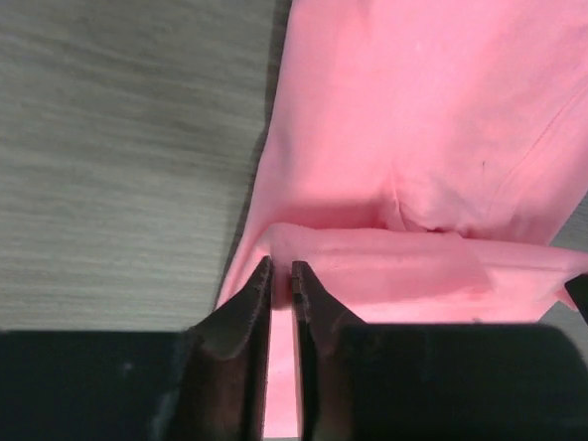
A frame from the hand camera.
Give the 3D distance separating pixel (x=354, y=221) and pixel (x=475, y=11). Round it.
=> Around 11 centimeters
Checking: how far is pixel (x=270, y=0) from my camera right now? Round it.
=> Around 15 centimeters
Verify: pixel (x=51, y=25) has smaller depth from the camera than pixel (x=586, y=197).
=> Yes
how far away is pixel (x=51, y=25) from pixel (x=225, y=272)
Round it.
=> Around 13 centimeters
